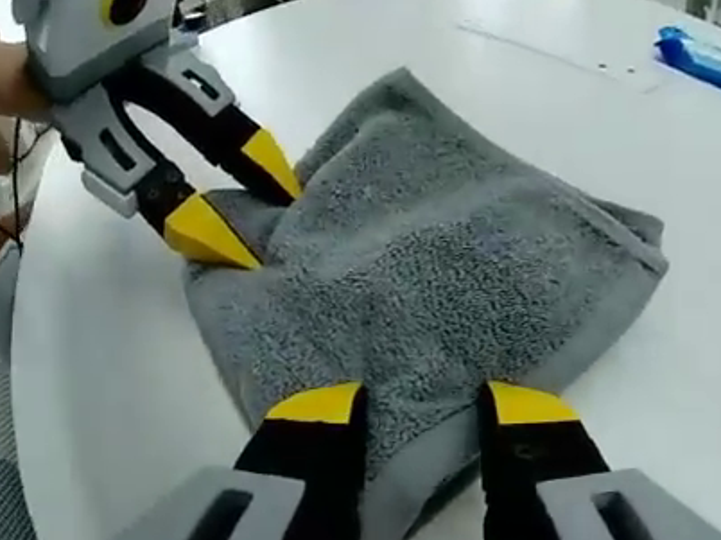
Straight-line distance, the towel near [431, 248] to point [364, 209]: 4.1 cm.
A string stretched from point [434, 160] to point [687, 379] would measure 15.7 cm.
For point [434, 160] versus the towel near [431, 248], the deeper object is point [434, 160].
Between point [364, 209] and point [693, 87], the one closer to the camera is point [364, 209].
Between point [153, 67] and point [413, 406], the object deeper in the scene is point [153, 67].
